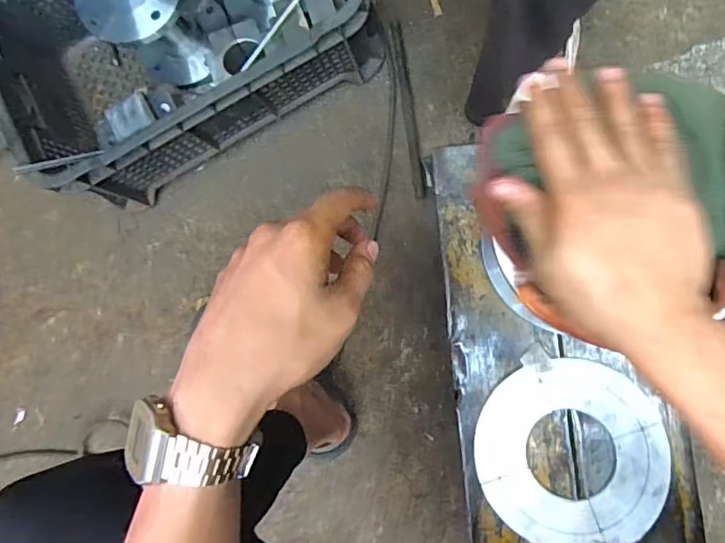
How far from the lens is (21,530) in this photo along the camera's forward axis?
14.05 inches

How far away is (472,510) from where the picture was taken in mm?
476

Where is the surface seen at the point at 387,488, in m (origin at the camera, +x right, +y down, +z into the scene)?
(0.041, 0.316, 0.794)

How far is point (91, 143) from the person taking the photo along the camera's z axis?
0.852 meters

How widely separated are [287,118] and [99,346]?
481 millimetres

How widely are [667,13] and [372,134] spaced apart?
0.492 meters

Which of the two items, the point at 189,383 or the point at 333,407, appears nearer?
the point at 189,383

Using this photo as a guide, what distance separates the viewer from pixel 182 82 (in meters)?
0.928

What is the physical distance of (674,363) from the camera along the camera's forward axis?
25.4 centimetres

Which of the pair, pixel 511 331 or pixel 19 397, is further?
pixel 19 397

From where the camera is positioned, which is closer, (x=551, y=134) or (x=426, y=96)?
(x=551, y=134)

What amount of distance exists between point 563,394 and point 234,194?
0.602 meters

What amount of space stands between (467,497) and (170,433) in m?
0.324

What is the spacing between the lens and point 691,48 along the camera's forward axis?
74.8 centimetres

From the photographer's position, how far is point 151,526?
24.6 centimetres

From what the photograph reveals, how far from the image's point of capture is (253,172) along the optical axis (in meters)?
0.871

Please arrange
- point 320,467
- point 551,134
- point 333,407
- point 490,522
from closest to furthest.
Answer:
point 551,134 → point 490,522 → point 333,407 → point 320,467

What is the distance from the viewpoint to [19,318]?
2.984ft

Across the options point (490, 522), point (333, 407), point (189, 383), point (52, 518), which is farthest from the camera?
point (333, 407)

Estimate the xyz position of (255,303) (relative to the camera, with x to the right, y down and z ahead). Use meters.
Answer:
(-0.050, 0.015, 0.260)

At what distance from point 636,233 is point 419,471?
612 millimetres

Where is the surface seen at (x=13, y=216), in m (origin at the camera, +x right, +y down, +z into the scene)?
(-0.579, -0.096, 0.937)

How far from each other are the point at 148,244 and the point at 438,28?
590 millimetres
